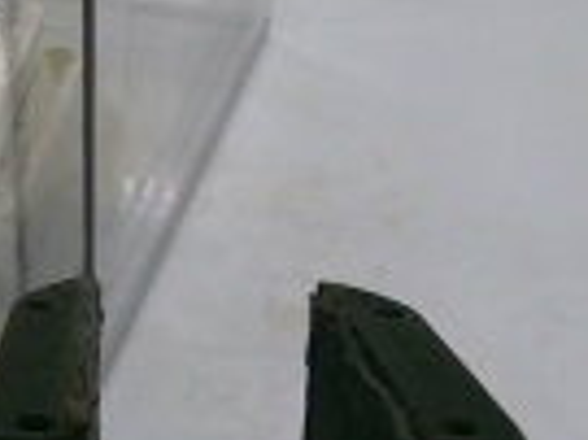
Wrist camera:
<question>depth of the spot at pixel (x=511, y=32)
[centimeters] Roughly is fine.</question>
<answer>37</answer>
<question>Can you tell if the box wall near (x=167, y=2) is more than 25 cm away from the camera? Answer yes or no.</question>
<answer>No.</answer>
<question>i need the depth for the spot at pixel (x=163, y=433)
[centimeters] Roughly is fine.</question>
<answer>20</answer>
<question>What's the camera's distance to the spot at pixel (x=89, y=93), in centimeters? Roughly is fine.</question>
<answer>15</answer>
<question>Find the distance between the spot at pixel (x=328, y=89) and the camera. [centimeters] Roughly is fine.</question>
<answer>32</answer>
